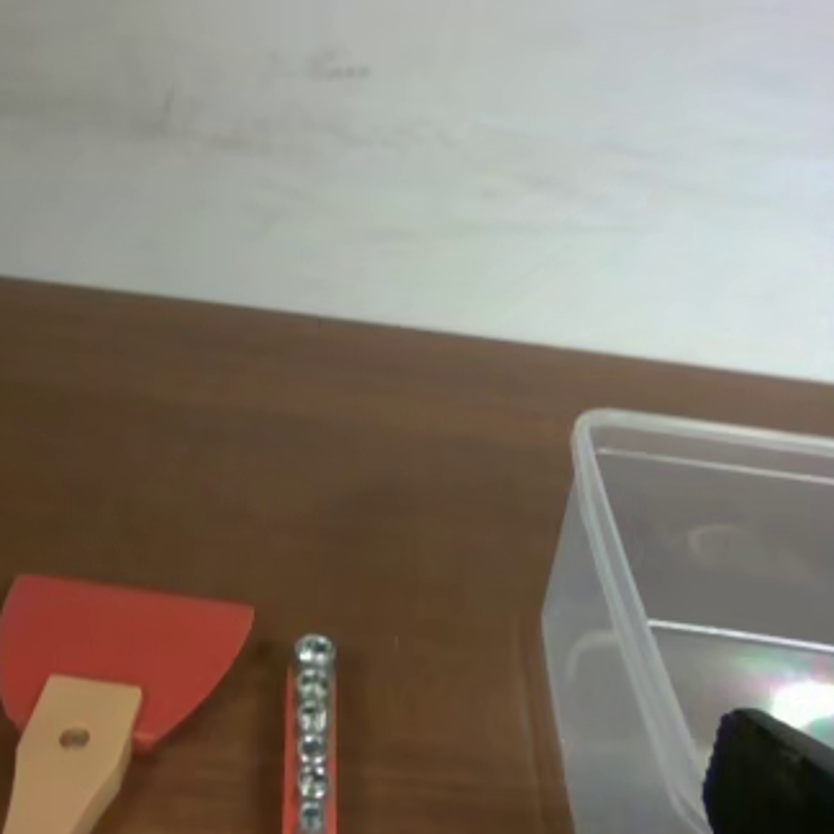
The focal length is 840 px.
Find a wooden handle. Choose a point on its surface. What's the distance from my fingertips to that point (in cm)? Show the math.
Where the fingertips would meet: at (311, 758), depth ≈ 9.5 cm
Wooden handle: at (75, 740), depth ≈ 27.6 cm
Ahead = object depth - fingertip depth = 27.6 - 9.5 = 18.1 cm
Right of the fingertips ≈ -8.0 cm
Down from the fingertips ≈ 5.8 cm
Straight-line distance = √(ahead² + right² + down²) = √(18.1² + (-8.0)² + 5.8²) = 20.6 cm
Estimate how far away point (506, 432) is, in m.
0.510
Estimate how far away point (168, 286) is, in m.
0.623
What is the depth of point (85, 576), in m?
0.364
